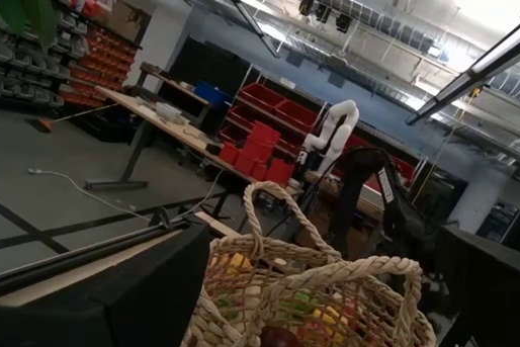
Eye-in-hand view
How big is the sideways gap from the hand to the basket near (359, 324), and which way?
7.4 centimeters right

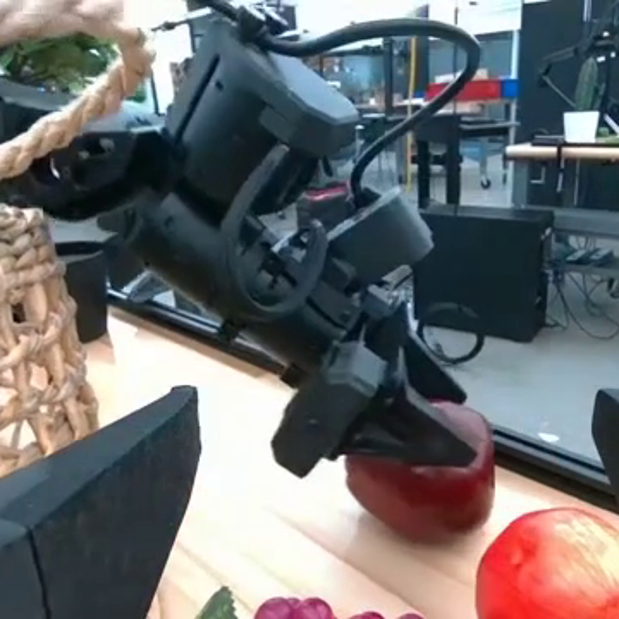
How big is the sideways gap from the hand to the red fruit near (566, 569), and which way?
7.4 centimeters right

